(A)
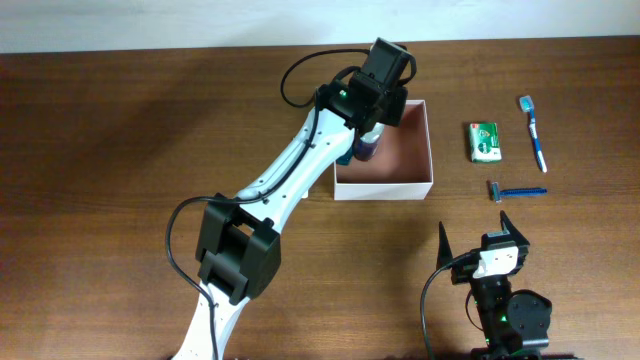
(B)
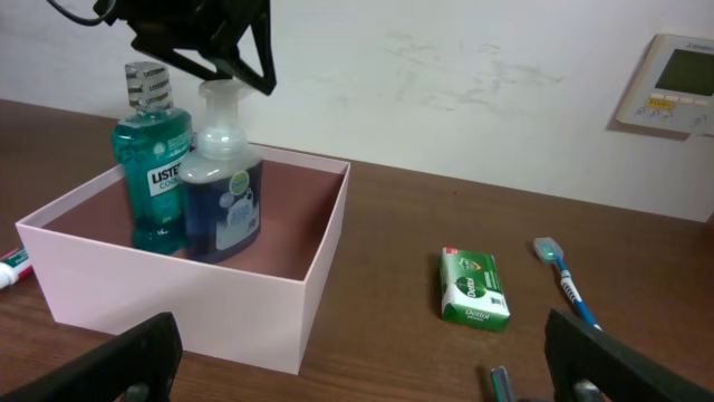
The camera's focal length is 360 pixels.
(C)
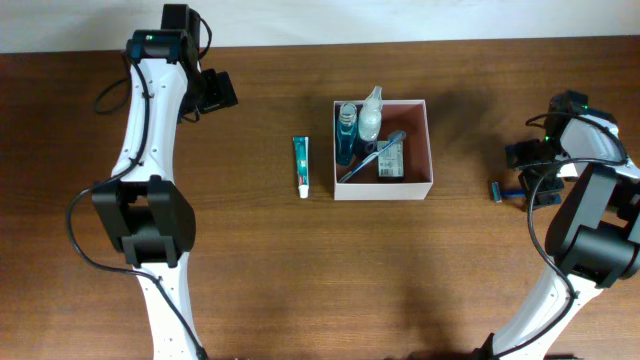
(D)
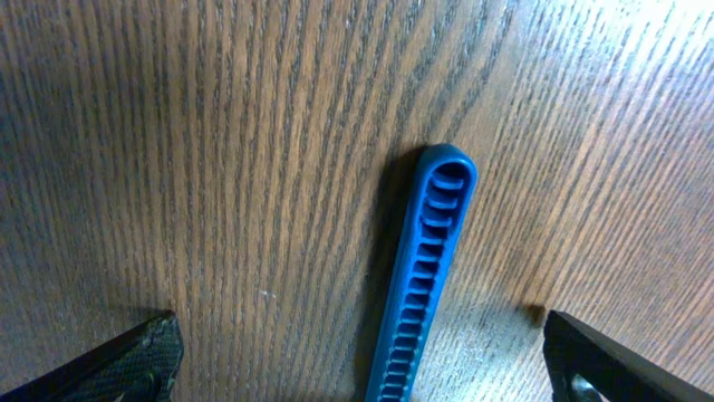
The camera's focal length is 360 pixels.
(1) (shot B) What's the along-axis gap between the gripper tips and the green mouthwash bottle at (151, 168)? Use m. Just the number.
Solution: 0.208
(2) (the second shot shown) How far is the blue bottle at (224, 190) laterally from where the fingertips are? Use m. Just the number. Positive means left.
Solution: +0.117
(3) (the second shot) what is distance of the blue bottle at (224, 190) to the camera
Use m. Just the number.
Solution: 0.323
